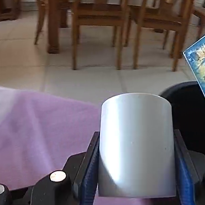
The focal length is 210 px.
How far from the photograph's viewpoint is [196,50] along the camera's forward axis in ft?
0.578

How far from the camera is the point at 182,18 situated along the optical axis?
1630mm

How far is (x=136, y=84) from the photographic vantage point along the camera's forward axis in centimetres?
169.2

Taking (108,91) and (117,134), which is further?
(108,91)

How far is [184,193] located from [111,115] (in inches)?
1.98

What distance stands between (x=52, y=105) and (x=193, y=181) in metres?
0.278

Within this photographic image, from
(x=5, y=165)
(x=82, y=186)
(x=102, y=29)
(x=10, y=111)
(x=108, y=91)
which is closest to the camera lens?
(x=82, y=186)

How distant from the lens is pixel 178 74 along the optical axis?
1.852 m

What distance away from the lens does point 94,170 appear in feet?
0.311

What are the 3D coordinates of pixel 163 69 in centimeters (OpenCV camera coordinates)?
(56.8, -30.6, 189.3)

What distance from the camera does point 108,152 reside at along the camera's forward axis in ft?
0.323

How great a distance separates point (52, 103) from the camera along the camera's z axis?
0.329 m

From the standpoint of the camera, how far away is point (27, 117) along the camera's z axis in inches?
11.86

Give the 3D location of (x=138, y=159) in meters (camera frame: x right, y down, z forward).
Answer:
(0.016, 0.026, 0.092)

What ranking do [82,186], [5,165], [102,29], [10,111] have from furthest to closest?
[102,29], [10,111], [5,165], [82,186]

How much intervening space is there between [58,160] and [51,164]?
0.43 inches

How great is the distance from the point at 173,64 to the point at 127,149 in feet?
6.360

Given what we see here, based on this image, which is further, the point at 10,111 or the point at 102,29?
the point at 102,29

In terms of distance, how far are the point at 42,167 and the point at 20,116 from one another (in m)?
0.099

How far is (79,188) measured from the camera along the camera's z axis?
3.07 inches

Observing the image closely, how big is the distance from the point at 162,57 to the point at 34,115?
197.5 cm

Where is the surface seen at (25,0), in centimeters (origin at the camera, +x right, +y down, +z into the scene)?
(-132.5, -160.7, 296.3)

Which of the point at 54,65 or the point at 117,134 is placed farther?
the point at 54,65
